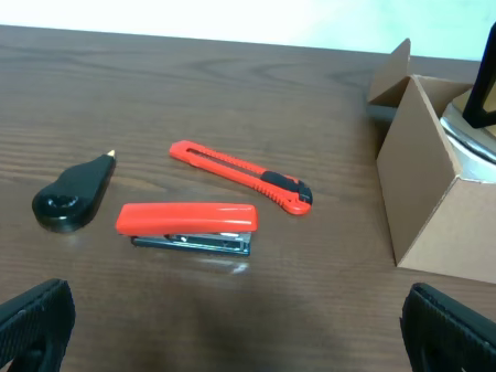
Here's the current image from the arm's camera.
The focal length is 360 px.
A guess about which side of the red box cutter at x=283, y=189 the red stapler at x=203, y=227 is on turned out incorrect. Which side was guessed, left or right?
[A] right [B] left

[A] right

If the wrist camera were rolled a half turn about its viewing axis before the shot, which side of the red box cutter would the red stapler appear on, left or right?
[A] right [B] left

[A] right

